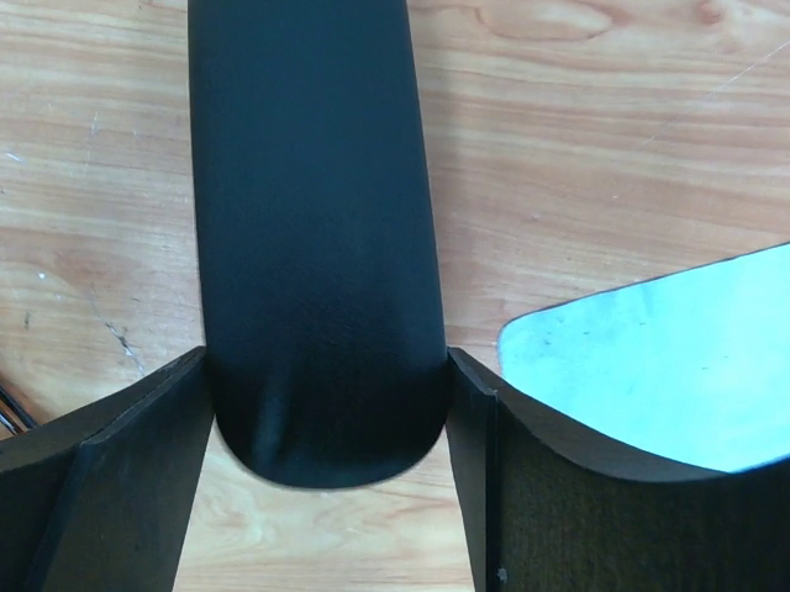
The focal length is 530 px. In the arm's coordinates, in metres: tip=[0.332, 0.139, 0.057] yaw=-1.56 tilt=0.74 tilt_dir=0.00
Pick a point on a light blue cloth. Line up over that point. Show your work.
Light blue cloth: at (711, 363)
Where the gripper would land: (327, 362)
Error right in the picture ≈ 0.138 m
Error up in the picture ≈ -0.011 m
Picture right, in the arm's axes = (cos(yaw), sin(yaw)) = (cos(-1.56), sin(-1.56)) = (0.011, -1.000)
Picture up, in the arm's axes = (-sin(yaw), cos(yaw)) = (1.000, 0.011)
Move = error right * picture right + error up * picture up = 0.138 * (0.011, -1.000) + (-0.011) * (1.000, 0.011) = (-0.009, -0.138) m
Goal = tip + move = (0.332, 0.139) + (-0.009, -0.138) = (0.323, 0.001) m
Length of the move = sqrt((-0.009)^2 + (-0.138)^2) = 0.138 m
Lined up already (within 0.02 m)? 0.138 >= 0.02, so no
